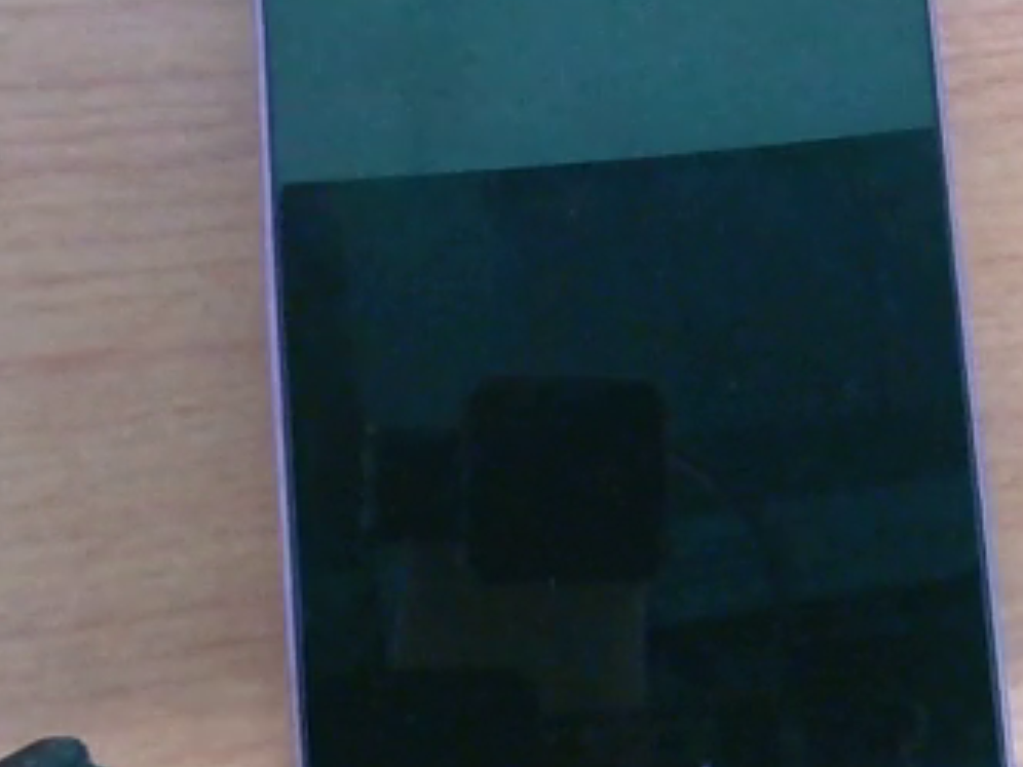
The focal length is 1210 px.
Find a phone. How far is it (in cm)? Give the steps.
Location: (639, 608)
Endpoints: (283, 503), (971, 449)
Span in the image = sqrt((971 - 283)^2 + (503 - 449)^2) = 690 px
Physical span ≈ 7.1 cm
Depth = focal length * physical span / span in the image = 1210 * 7.1 / 690 = 12.5 cm
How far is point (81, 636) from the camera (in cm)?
12.3
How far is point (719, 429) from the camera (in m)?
0.125
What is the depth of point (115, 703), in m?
0.123
